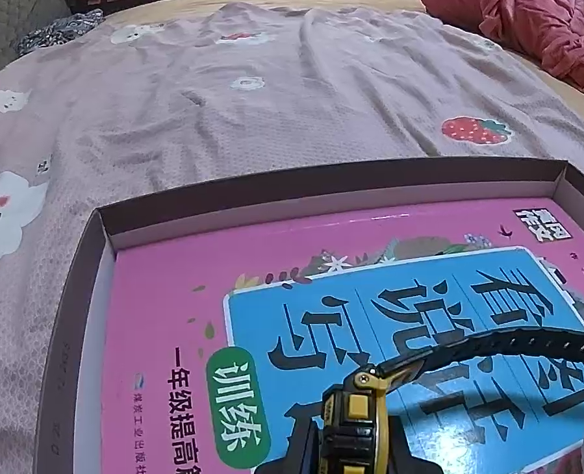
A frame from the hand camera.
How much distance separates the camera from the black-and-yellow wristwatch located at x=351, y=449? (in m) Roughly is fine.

About 0.08 m.

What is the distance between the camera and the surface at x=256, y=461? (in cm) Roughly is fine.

About 12 cm.

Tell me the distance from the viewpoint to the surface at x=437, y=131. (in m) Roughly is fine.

About 0.33 m.

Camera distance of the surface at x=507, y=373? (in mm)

About 138 mm.

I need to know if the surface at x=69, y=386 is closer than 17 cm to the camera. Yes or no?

Yes.

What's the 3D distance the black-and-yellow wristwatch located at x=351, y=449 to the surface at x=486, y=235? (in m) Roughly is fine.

About 0.17 m.

